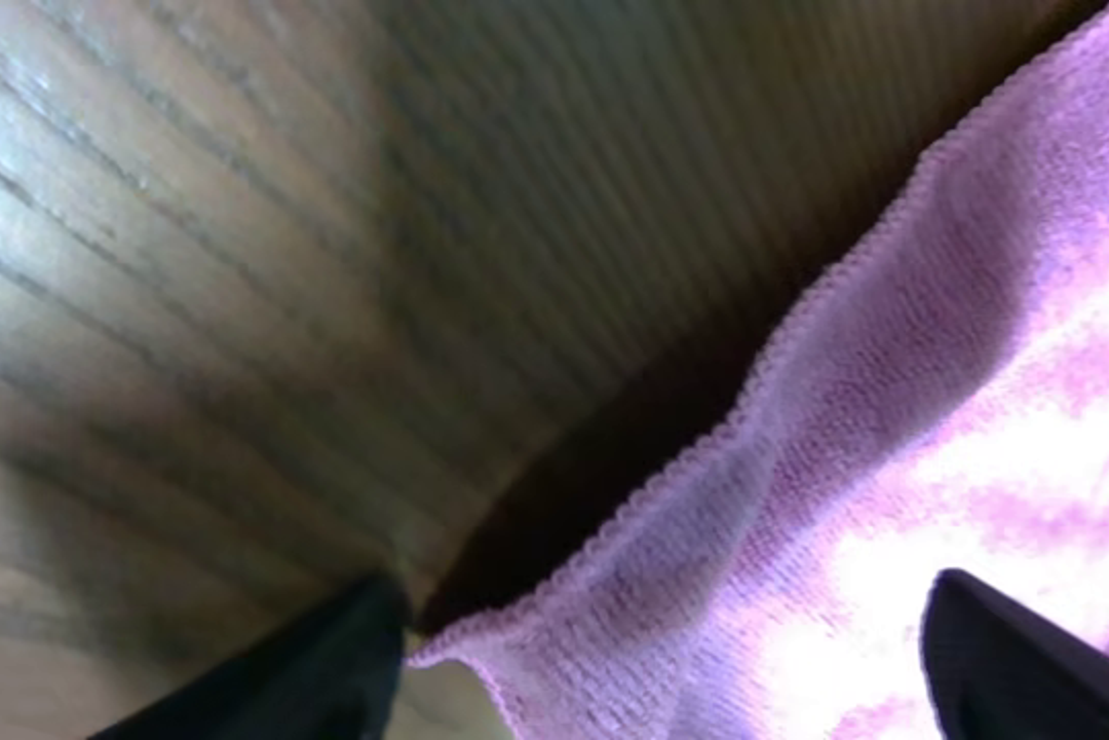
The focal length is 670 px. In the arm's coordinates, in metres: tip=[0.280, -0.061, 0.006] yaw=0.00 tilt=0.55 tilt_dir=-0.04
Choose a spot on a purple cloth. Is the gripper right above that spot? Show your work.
Purple cloth: pixel (1015, 418)
Where the gripper would land: (633, 597)
Gap right in the picture ~ 0.104 m
Gap up in the picture ~ -0.005 m, ignoring height (the point only appears above the landing spot because of the viewpoint)
Picture right, in the arm's axes = (cos(yaw), sin(yaw)) = (cos(0.00), sin(0.00)) = (1.000, 0.000)
Picture up, in the arm's axes = (-sin(yaw), cos(yaw)) = (0.000, 1.000)
Move = gap right * picture right + gap up * picture up = 0.104 * (1.000, 0.000) + (-0.005) * (0.000, 1.000) = (0.104, -0.005) m
Target = tip + move = (0.280, -0.061) + (0.104, -0.005) = (0.384, -0.066) m
Length of the move = sqrt(0.104**2 + (-0.005)**2) = 0.104 m
Lined up (within 0.02 m)? 0.104 >= 0.02, so no
